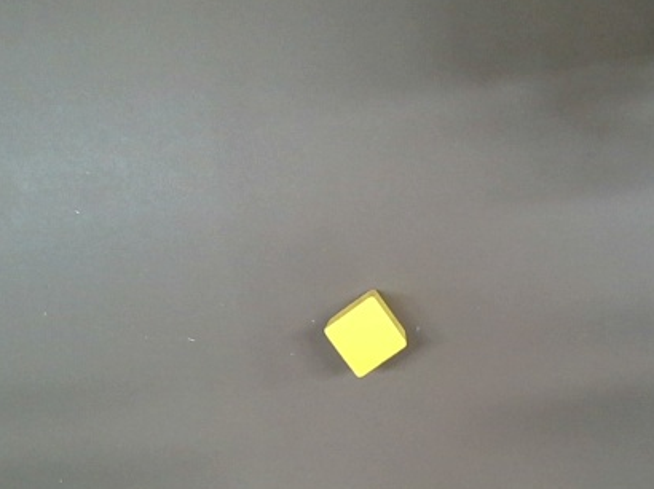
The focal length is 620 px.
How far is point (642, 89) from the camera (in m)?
0.503
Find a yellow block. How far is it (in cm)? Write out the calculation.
Position in the image: (367, 336)
Endpoints: (338, 353), (393, 314)
Span in pixels = √((393 − 338)² + (353 − 314)²) = 67 px
True span ≈ 5.3 cm
Distance = focal length × true span ÷ span in pixels = 620 × 5.3 ÷ 67 = 49.0 cm
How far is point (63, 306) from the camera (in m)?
0.543
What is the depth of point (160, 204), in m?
0.526
